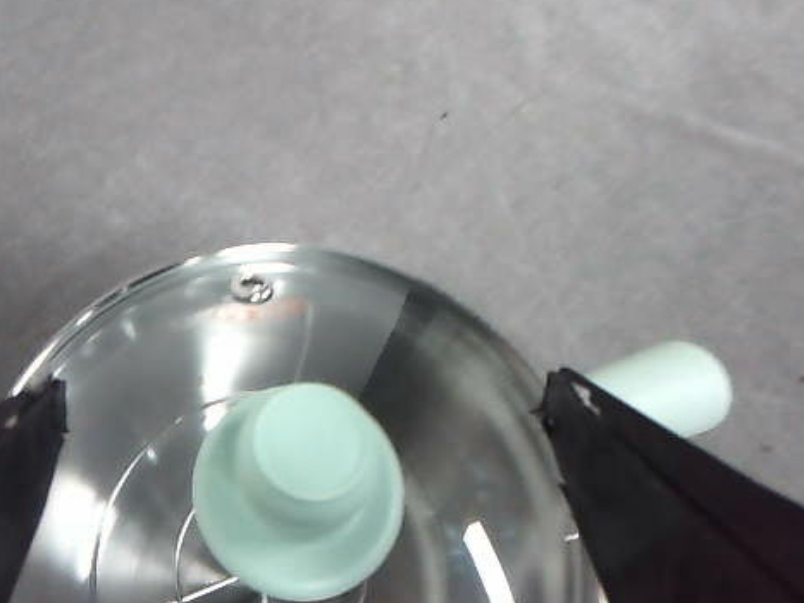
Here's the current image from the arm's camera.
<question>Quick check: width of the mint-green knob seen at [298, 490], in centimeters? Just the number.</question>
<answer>4.9</answer>
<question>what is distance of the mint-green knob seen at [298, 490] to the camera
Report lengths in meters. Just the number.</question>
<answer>0.164</answer>
